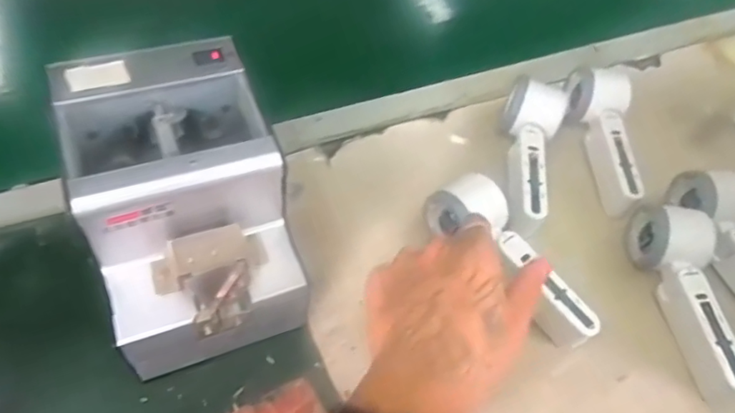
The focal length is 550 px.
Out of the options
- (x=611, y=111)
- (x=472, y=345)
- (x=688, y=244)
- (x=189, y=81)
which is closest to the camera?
(x=472, y=345)

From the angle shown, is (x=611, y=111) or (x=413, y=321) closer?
(x=413, y=321)

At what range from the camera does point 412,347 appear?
1.033 feet

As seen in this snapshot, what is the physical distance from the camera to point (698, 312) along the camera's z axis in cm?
43.8

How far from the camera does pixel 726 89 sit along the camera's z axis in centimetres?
65.1

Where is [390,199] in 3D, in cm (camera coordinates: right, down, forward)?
(2.2, -0.7, 53.1)

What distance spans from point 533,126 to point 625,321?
0.637 ft

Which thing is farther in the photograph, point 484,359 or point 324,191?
point 324,191

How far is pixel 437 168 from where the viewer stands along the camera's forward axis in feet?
1.816

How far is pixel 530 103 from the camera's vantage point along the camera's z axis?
0.541 m

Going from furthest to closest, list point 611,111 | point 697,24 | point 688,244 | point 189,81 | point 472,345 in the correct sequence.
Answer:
point 697,24 → point 611,111 → point 688,244 → point 189,81 → point 472,345

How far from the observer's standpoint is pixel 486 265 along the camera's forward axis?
1.106 feet

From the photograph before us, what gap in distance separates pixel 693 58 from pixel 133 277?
26.93 inches

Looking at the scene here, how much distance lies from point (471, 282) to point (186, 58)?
23.9 cm

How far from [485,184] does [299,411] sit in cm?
23.6

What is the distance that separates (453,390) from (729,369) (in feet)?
0.817

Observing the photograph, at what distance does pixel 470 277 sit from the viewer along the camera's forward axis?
328mm

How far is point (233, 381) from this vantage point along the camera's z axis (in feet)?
1.335

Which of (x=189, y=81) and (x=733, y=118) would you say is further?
(x=733, y=118)

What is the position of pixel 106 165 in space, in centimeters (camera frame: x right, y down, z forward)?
(-18.6, -2.9, 39.6)

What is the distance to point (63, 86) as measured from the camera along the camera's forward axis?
348mm

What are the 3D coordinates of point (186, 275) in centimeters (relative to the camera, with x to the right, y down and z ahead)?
(-11.1, 4.2, 34.0)

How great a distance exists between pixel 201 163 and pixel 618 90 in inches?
17.18
